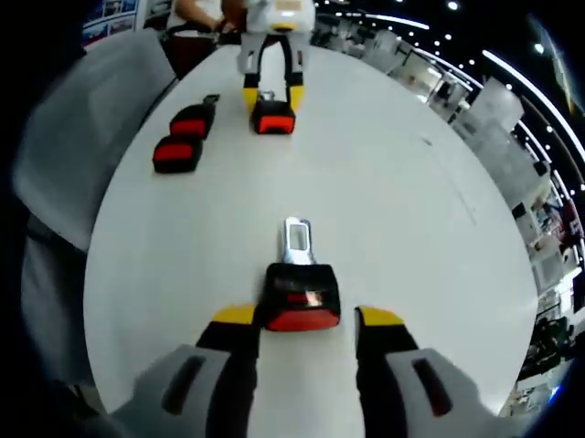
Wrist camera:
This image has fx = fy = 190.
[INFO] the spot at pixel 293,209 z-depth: 18.3 centimetres
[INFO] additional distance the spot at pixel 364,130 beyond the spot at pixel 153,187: 15.3 centimetres
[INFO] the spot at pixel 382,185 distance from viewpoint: 23.7 centimetres
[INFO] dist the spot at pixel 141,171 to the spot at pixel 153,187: 3.9 centimetres
